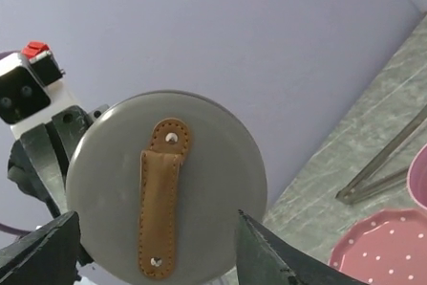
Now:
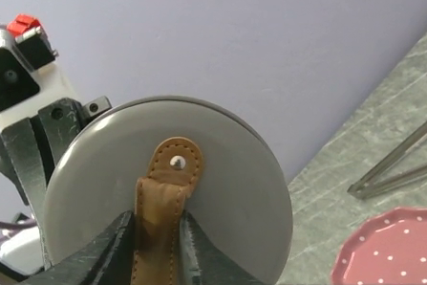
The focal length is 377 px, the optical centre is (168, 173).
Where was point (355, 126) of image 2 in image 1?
[340, 136]
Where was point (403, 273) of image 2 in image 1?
[391, 271]
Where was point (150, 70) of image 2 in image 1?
[143, 90]
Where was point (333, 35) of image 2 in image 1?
[315, 52]
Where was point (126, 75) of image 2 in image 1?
[120, 96]
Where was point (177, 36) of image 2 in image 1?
[167, 58]
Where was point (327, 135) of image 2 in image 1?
[314, 146]
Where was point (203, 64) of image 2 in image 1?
[194, 83]
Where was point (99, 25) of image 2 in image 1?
[94, 50]
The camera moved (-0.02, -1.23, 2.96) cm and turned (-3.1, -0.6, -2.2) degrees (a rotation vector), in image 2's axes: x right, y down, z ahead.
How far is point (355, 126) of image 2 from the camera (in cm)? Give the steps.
In image 1: (340, 136)
Lens distortion: small
Without the rotation = (340, 136) rotated by (3.1, 0.6, 2.2) degrees = (348, 122)
Parallax in x = 348 − 355 = -7 px, too small to triangulate
Depth ≈ 75.2 cm
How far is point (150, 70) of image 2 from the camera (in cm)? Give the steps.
In image 1: (143, 90)
Lens distortion: small
Without the rotation = (143, 90) rotated by (3.1, 0.6, 2.2) degrees = (150, 68)
Parallax in y = 68 − 70 = -2 px, too small to triangulate
Depth ≈ 74.8 cm
